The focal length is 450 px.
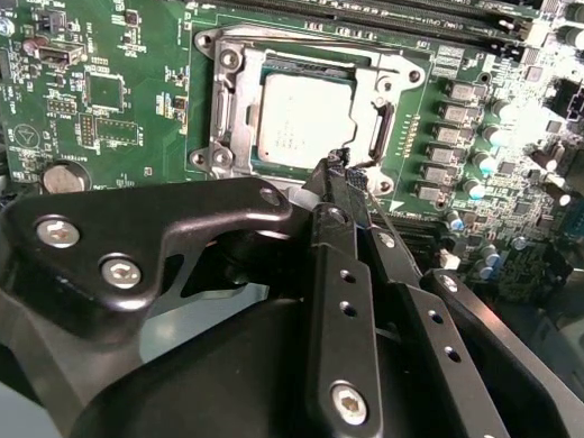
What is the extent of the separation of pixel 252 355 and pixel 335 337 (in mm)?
14

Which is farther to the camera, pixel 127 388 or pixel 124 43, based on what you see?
pixel 124 43

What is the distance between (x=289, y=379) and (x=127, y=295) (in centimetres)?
2.9

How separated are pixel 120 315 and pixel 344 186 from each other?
0.094 metres

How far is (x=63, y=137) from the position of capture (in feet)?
0.716

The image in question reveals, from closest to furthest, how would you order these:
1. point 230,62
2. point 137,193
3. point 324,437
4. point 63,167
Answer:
point 324,437, point 137,193, point 230,62, point 63,167

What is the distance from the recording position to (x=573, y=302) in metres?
0.230

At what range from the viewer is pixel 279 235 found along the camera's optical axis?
11.0 cm

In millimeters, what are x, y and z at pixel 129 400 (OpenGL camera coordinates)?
(-21, -24, -60)

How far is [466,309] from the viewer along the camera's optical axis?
107 millimetres

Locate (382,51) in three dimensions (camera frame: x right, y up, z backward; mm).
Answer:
(40, 74, -192)

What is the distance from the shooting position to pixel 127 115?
8.33 inches

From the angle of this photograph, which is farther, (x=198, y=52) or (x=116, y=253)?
(x=198, y=52)

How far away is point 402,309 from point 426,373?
0.018m

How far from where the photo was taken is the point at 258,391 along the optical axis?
2.69 inches

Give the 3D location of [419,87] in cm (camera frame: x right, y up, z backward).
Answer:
(5.8, 6.1, -20.1)

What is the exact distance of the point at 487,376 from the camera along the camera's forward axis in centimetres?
9.9

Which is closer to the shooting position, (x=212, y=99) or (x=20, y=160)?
(x=212, y=99)

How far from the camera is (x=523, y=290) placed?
0.257 m

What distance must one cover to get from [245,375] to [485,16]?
180 millimetres

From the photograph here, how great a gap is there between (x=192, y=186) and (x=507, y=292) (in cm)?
22.2

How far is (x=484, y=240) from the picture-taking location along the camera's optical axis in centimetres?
24.1

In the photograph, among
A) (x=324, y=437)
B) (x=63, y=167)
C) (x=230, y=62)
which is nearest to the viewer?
(x=324, y=437)
